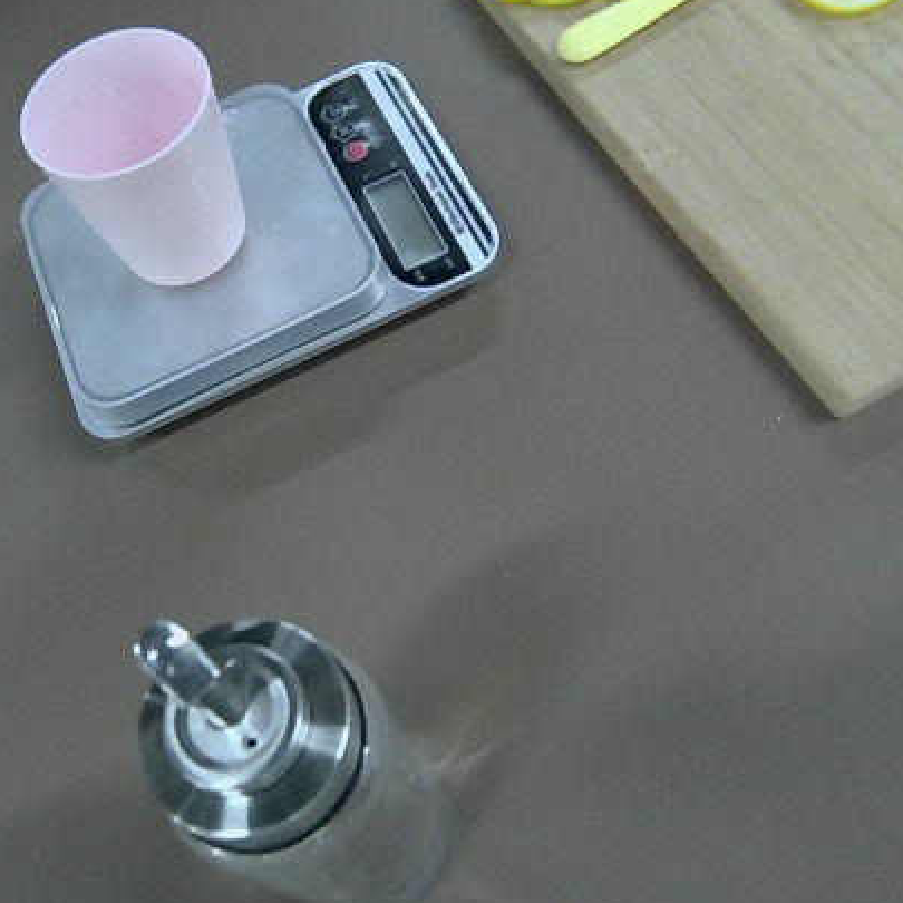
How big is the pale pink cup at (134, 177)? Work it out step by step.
True size ≈ 10.0 cm
Opposite edges: (98, 36), (162, 284)
Apparent size = √((162 − 98)² + (284 − 36)²) = 256 px
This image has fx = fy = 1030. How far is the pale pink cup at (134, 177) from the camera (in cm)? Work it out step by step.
Depth = focal length × true size ÷ apparent size = 1030 × 10.0 ÷ 256 = 40.2 cm
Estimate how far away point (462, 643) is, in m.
0.40
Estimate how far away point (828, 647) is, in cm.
37.6
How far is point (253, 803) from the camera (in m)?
0.23
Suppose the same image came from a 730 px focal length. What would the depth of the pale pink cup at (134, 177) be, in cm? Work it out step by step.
Depth = focal length × true size ÷ apparent size = 730 × 10.0 ÷ 256 = 28.5 cm
